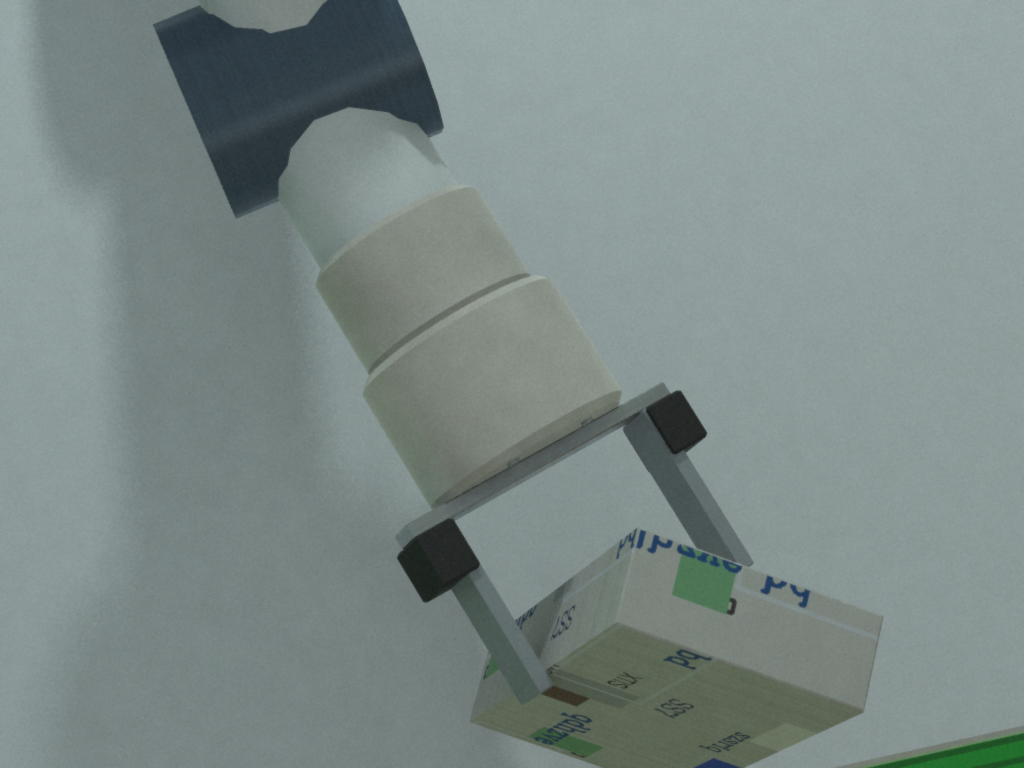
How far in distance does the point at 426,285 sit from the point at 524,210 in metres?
0.202

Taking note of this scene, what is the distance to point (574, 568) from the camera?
1082 millimetres

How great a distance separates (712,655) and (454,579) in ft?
0.352

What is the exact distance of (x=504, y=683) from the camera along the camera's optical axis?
96.4cm

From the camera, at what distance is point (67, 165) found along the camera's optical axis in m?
1.123

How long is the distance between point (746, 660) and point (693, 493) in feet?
0.363

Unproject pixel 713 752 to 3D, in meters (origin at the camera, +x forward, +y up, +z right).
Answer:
(0.951, -0.138, 0.076)

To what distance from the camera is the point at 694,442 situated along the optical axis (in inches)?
37.69

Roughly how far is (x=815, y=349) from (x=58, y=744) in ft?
1.197

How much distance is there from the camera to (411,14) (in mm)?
1137

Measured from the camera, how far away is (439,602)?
1079 millimetres

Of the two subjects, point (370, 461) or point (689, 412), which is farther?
point (370, 461)

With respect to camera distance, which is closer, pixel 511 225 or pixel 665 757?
pixel 665 757

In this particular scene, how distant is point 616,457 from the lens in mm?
1092

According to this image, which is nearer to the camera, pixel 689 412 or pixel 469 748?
pixel 689 412

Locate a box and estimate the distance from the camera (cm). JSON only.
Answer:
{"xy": [683, 662], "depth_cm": 86.4}

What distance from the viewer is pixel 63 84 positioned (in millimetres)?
1132

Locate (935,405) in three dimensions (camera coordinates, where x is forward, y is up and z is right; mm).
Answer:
(1096, -9, 183)
